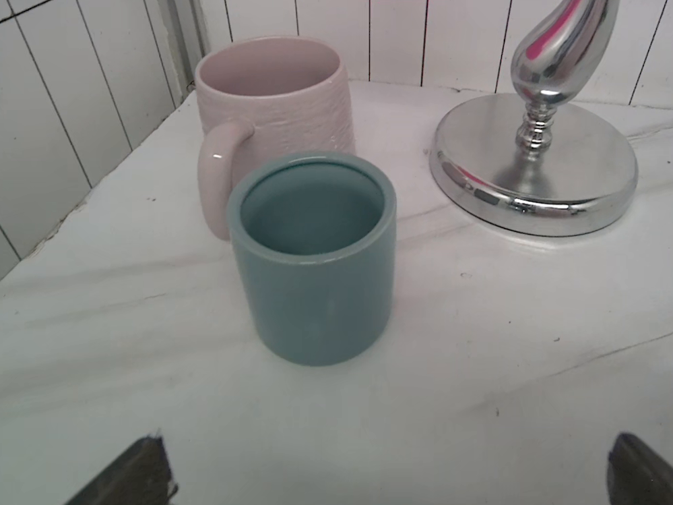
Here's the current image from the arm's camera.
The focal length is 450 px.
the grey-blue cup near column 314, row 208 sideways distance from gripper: left 1.0 in
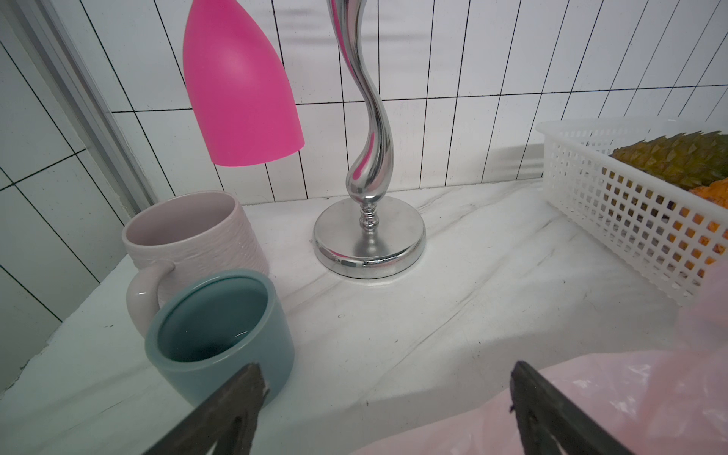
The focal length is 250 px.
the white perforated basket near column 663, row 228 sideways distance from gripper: right 11.0 in
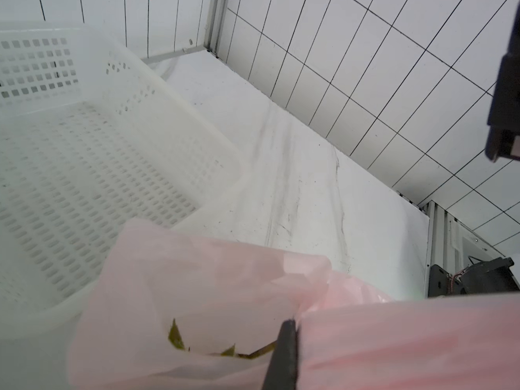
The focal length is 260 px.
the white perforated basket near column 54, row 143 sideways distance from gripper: left 12.5 in
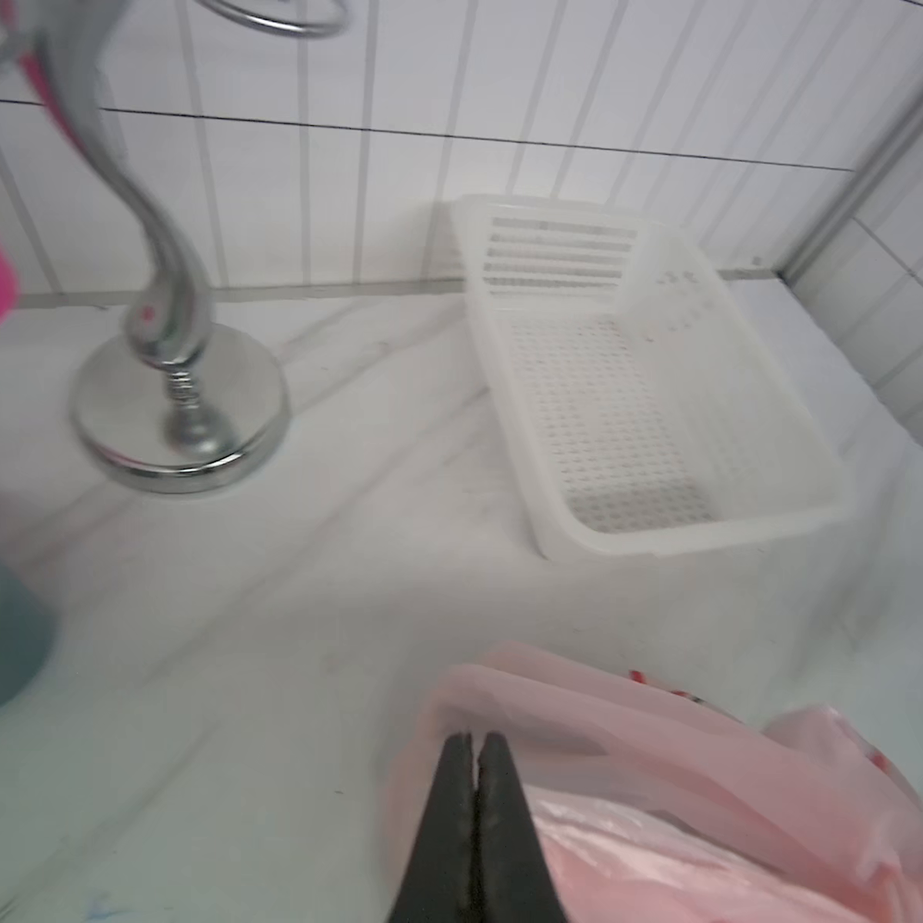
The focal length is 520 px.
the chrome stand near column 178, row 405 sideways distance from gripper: left 8.1 in
